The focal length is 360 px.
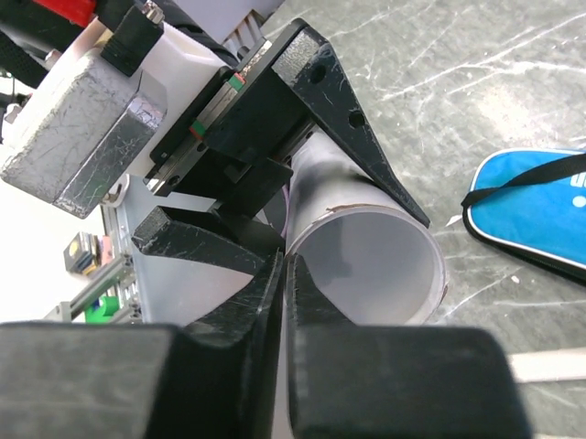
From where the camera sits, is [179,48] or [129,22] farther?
[179,48]

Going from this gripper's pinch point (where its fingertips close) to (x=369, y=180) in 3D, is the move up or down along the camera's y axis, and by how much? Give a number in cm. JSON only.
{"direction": "up", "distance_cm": 3.7}

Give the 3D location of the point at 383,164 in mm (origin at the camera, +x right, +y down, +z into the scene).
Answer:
(41, -26, 177)

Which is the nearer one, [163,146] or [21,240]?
[163,146]

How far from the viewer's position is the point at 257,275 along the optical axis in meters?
0.115

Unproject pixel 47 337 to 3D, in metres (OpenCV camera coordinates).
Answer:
(-0.024, 0.011, 0.033)

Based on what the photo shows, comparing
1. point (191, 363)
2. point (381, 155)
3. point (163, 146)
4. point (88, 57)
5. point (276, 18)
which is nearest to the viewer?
point (191, 363)

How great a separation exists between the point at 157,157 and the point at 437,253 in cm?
12.3

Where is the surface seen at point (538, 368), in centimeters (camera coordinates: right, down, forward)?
(22.0, 13.8, 32.7)

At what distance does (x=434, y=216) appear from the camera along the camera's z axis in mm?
428

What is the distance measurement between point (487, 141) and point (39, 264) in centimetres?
255.2

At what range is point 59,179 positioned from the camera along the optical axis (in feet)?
0.310

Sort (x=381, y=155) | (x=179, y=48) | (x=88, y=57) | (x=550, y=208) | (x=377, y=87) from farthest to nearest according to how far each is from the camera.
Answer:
(x=377, y=87)
(x=550, y=208)
(x=381, y=155)
(x=179, y=48)
(x=88, y=57)

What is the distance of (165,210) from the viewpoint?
5.92 inches

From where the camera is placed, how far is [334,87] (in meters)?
0.145

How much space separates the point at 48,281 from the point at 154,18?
2.585 m

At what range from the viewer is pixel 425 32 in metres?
0.475

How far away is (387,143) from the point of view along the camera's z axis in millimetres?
482

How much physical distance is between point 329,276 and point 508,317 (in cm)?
29.2

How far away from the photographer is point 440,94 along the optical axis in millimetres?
449

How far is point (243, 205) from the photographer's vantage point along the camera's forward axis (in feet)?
0.682

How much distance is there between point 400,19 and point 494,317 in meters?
0.408

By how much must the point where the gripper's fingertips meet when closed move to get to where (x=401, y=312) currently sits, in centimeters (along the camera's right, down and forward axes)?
(5.1, 2.4, 1.3)

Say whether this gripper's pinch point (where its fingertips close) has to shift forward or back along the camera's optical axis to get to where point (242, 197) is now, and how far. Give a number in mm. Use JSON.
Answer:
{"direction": "forward", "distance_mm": 53}

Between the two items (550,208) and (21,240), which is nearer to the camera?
(550,208)

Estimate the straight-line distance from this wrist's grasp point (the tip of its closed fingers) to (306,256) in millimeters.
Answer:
15
